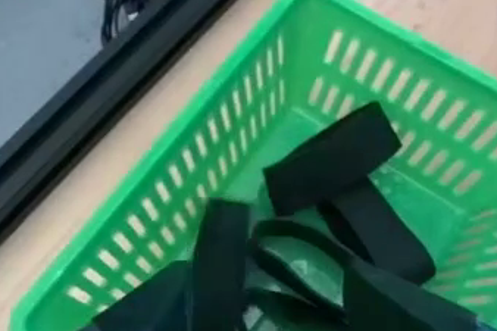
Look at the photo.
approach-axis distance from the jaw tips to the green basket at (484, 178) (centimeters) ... 7.4
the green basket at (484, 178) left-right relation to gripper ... right
